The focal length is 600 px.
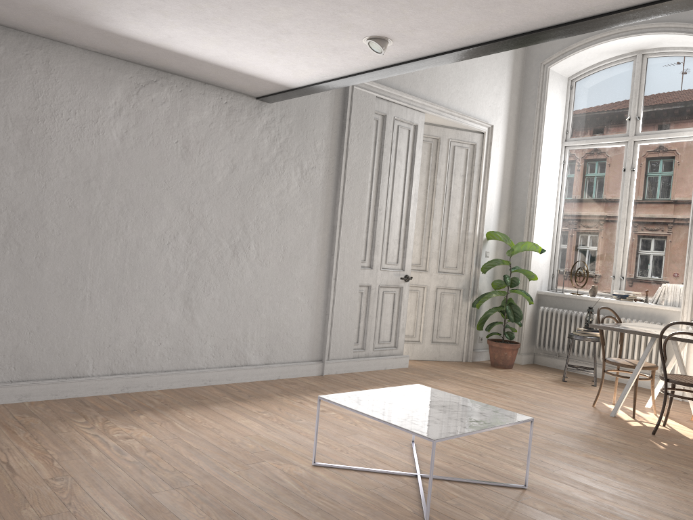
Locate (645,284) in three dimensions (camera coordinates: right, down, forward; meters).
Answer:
(3.49, 0.23, 7.00)

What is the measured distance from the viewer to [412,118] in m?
6.49

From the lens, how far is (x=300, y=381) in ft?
18.0

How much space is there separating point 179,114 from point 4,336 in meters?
2.04

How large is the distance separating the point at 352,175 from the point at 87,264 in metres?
2.67

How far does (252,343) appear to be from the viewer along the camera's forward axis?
531 centimetres

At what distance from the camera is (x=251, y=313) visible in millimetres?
5281

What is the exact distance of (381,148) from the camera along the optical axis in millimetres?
6228

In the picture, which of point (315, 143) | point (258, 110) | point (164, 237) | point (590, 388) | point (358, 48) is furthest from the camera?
point (590, 388)

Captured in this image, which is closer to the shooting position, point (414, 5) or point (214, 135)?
point (414, 5)

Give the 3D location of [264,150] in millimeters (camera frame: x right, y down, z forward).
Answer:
(-713, -1001, 5249)

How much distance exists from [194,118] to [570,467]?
3.72 metres

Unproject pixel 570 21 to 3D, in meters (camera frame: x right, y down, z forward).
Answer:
(1.12, -1.22, 3.01)

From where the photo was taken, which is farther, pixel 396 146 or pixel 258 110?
pixel 396 146

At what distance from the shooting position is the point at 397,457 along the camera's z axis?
3641mm

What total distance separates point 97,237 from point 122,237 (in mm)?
178

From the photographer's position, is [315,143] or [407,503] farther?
[315,143]

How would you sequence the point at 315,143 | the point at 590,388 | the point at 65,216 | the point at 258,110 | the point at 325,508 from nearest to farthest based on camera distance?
the point at 325,508, the point at 65,216, the point at 258,110, the point at 315,143, the point at 590,388

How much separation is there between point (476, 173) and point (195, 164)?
12.4 ft

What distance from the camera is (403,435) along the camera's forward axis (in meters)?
4.09

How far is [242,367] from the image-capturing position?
17.2 feet

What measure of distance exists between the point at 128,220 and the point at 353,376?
263cm

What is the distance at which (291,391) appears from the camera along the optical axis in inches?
200
